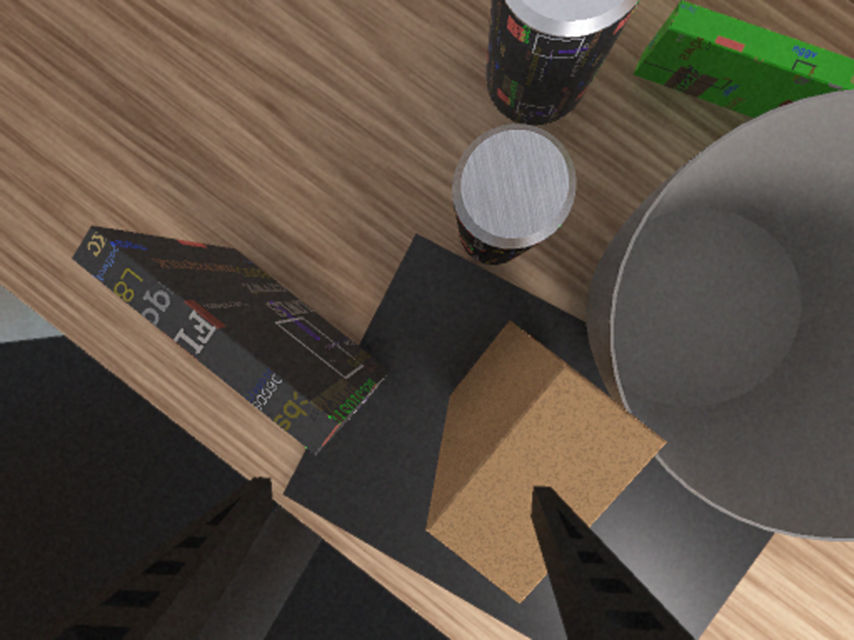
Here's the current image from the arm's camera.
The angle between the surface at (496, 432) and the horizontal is 89 deg.
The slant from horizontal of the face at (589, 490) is 0 deg.
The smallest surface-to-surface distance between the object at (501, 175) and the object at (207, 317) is 11.1 cm.
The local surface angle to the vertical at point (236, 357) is 89 deg.
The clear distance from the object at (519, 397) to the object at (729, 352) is 0.5 cm.
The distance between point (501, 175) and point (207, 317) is 15.7 cm.
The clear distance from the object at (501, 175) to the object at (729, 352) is 3.0 cm.
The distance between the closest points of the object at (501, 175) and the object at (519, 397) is 4.3 cm.
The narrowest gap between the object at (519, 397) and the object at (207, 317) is 5.2 cm.
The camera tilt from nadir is 8 deg.
